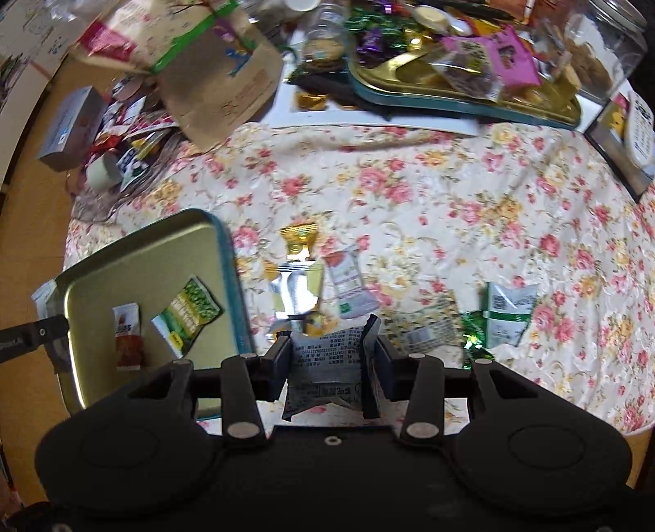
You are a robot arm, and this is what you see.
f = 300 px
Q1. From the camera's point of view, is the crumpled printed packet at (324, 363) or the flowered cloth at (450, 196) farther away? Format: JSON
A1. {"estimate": "flowered cloth"}

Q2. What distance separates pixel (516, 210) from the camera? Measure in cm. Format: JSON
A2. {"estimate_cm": 26.6}

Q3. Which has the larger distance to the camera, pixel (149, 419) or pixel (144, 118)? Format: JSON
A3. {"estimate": "pixel (144, 118)"}

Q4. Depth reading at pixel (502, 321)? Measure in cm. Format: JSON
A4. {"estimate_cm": 22.7}

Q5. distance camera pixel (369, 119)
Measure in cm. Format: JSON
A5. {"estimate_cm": 28.2}

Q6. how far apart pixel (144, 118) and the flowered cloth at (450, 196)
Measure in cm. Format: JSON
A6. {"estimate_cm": 36.9}

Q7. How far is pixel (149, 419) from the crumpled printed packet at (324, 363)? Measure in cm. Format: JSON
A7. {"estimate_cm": 8.4}

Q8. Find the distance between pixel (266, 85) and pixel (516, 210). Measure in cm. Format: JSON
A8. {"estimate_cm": 30.3}

